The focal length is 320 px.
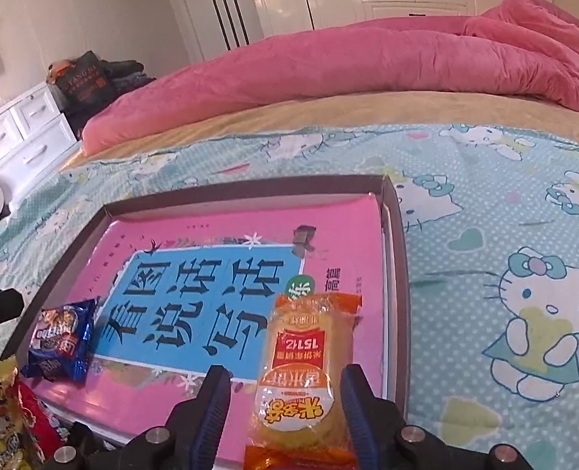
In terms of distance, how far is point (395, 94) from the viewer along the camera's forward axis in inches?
19.79

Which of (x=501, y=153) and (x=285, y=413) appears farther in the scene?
(x=501, y=153)

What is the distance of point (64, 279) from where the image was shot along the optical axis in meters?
0.263

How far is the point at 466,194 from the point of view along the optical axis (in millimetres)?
255

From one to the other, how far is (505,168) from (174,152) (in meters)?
0.449

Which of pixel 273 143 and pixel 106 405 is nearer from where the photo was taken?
pixel 106 405

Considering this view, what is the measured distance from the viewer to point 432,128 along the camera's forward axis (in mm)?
370

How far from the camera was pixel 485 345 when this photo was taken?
0.505 ft

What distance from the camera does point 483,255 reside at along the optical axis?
0.200 meters

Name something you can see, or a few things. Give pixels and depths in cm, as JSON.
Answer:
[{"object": "orange cracker pack", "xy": [304, 385], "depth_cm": 13.5}]

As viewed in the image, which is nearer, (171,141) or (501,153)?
(501,153)

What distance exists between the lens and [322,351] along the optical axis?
0.485 ft

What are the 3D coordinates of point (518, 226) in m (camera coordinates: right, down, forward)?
(0.182, -0.015, 0.211)

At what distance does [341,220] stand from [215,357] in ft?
0.467

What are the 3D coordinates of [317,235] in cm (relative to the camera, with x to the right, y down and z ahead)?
(2.2, 0.0, 25.0)

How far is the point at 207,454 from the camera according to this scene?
0.215 feet

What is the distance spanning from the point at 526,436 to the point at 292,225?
227mm

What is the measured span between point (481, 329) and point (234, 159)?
34.2 cm
